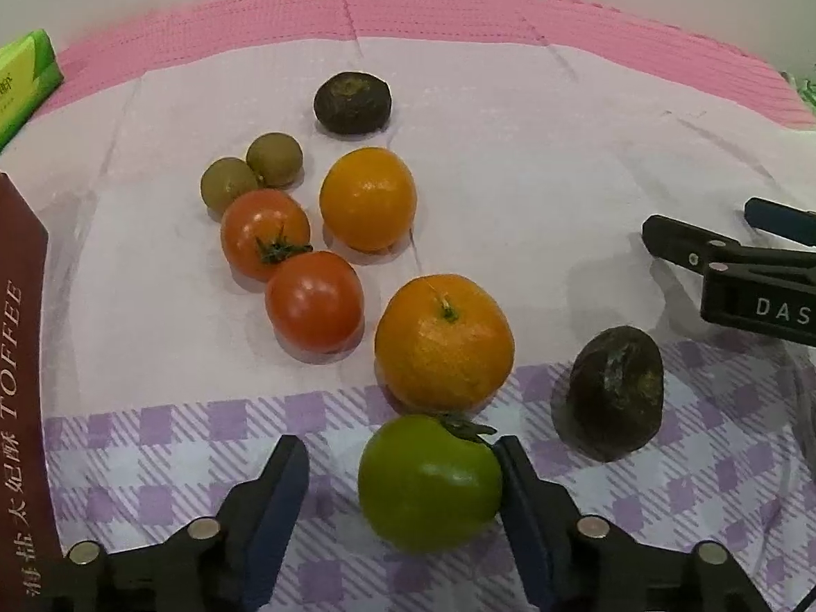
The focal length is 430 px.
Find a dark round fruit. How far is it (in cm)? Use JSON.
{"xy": [352, 103], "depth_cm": 17.5}
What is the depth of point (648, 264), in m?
0.168
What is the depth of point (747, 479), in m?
0.125
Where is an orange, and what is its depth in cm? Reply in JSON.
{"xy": [444, 347], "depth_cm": 11.1}
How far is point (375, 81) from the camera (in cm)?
18.0
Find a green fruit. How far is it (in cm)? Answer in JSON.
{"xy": [429, 488], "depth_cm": 9.3}
